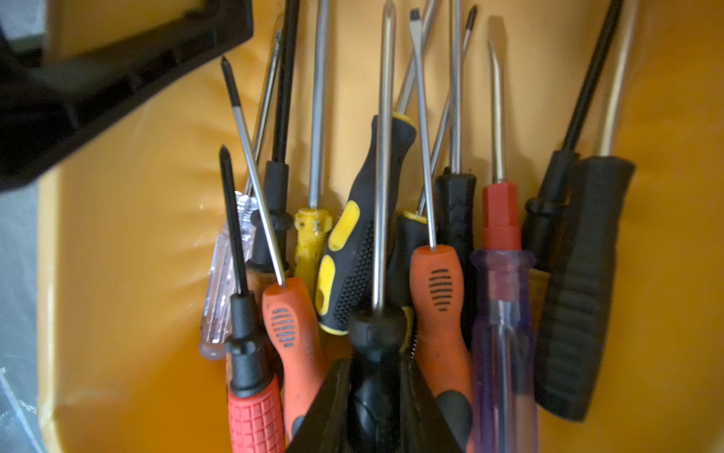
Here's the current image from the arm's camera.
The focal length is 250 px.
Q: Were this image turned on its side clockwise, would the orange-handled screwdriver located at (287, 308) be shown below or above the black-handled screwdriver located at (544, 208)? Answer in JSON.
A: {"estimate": "above"}
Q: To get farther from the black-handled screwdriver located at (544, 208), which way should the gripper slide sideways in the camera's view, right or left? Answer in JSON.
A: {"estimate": "left"}
